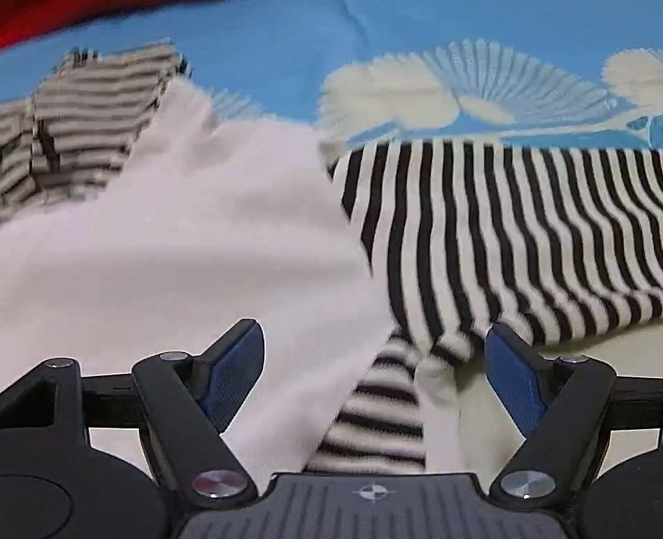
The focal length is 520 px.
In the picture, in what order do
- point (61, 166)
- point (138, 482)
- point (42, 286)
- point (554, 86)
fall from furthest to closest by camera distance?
point (554, 86)
point (61, 166)
point (42, 286)
point (138, 482)

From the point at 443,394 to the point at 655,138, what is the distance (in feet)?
1.005

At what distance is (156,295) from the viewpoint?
0.944ft

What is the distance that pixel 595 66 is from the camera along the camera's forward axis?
467mm

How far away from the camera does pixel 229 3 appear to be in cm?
67.3

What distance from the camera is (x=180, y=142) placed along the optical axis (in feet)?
1.236

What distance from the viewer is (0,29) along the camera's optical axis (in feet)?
2.145

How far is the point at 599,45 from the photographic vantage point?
50.1 centimetres

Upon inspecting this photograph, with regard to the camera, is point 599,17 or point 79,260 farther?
point 599,17

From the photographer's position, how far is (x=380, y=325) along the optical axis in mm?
269

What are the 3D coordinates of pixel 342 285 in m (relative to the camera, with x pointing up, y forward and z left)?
(-0.009, 0.286, -0.006)

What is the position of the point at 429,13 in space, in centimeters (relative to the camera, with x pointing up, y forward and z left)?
(31.4, 58.2, -11.8)

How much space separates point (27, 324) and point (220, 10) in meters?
0.544

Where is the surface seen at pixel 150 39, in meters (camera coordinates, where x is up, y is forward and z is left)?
(0.294, 0.611, 0.245)

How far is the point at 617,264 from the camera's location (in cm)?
27.4

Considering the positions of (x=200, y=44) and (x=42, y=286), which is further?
(x=200, y=44)

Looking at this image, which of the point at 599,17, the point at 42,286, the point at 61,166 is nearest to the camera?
the point at 42,286

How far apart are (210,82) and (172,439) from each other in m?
0.488

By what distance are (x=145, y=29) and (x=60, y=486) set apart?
0.723 metres

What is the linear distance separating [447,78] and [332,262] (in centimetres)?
26.6

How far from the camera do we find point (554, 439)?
68 mm

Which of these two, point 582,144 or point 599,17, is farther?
point 599,17

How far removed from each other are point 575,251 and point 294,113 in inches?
10.56
